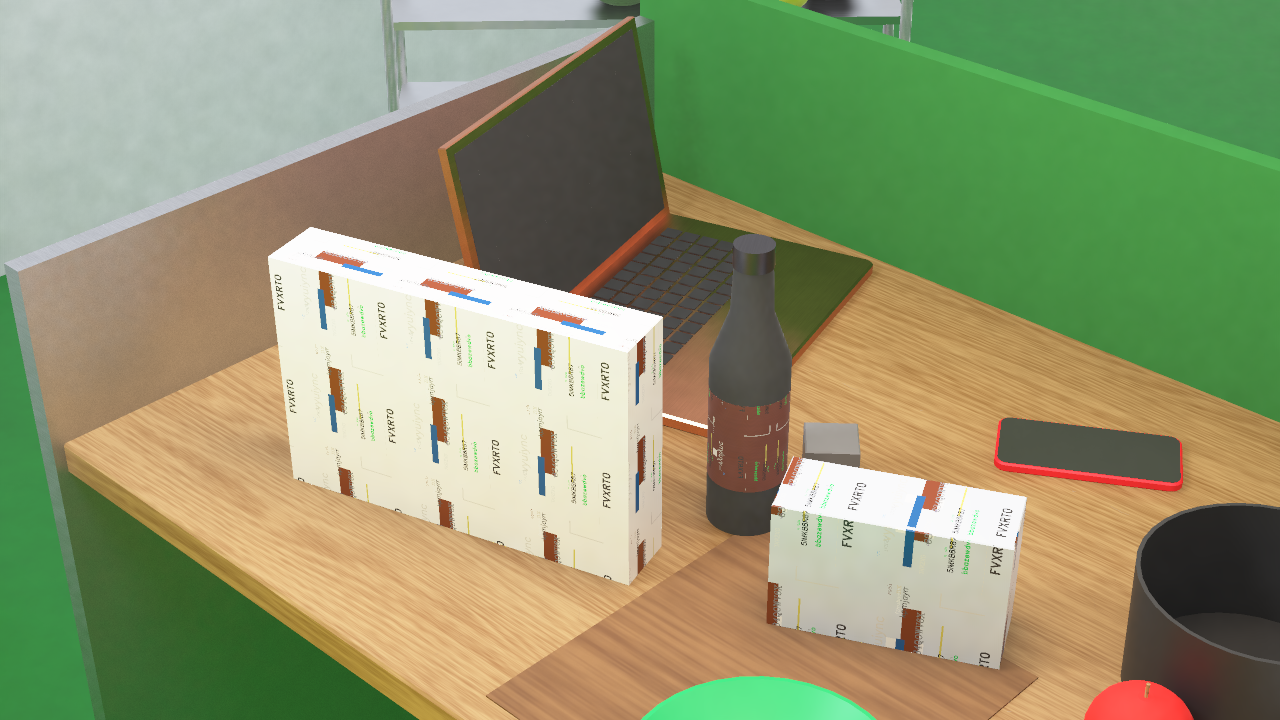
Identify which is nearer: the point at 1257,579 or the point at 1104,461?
the point at 1257,579

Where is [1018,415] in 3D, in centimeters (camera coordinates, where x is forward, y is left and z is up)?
(155.9, -31.2, -4.6)

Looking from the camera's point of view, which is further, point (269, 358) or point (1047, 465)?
point (269, 358)

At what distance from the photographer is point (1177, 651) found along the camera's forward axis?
1188mm

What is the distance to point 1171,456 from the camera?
1.49 m

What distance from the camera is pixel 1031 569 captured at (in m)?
1.38

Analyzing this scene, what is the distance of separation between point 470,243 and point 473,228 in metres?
0.01

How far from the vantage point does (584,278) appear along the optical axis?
1.72m

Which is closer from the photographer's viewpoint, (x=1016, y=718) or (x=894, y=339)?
(x=1016, y=718)

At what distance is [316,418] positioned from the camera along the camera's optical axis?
4.714 feet

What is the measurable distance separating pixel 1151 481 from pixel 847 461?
24.0 cm

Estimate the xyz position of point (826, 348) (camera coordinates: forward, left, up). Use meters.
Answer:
(1.651, -0.163, 0.010)

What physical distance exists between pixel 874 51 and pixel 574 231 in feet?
1.03

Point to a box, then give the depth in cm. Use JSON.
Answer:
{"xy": [894, 561], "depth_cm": 126.7}

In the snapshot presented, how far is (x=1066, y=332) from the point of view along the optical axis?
1.67 meters

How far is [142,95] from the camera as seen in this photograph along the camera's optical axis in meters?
3.76

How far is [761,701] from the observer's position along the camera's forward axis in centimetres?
123.5

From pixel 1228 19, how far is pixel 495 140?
12.114ft

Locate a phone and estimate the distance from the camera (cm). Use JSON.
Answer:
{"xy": [1089, 454], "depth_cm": 149.6}
